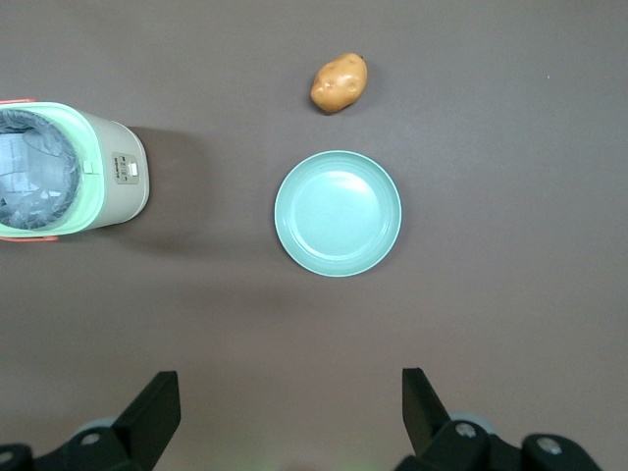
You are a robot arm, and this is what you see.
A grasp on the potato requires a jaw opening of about 89 mm.
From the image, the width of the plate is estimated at 195 mm.
